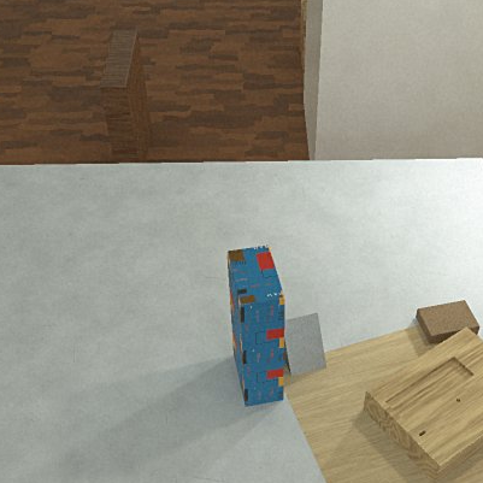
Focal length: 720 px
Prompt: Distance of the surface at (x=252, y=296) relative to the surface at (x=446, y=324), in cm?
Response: roughly 39.2 cm

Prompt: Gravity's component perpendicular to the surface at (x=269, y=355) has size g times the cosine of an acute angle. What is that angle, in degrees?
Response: roughly 90°

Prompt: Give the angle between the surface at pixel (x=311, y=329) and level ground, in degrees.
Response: roughly 54°

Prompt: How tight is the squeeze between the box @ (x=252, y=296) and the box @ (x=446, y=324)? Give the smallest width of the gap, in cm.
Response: roughly 25.3 cm

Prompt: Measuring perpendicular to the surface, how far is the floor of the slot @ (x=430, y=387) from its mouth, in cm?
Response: roughly 0.7 cm

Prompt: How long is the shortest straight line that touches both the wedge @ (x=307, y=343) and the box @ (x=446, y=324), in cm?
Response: roughly 17.5 cm

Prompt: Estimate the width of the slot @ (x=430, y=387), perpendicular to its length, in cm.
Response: roughly 4.2 cm

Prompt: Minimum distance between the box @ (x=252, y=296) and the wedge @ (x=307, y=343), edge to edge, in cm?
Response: roughly 1.7 cm

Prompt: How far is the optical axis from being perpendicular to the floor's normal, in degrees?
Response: roughly 43°

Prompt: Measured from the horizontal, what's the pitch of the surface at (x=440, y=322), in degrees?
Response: roughly 0°

